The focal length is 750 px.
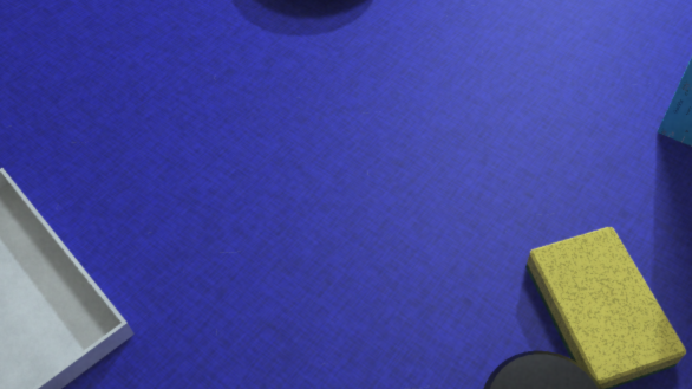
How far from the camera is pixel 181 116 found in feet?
2.229

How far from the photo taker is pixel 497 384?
49.4 cm

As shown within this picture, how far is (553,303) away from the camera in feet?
1.778

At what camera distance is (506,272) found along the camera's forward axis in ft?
1.899

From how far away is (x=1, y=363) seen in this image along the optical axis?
1.814ft

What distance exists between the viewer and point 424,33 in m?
0.728

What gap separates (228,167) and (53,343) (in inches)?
7.48

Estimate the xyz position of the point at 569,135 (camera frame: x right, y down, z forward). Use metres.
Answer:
(0.197, -0.052, 0.651)

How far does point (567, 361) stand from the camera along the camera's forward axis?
501 mm

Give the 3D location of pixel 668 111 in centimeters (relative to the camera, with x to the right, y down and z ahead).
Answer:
(27.6, -7.0, 62.4)

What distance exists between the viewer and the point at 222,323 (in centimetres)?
56.6

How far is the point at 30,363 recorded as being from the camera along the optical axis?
552 millimetres

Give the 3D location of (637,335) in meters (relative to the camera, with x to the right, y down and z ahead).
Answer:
(0.204, 0.098, 0.520)
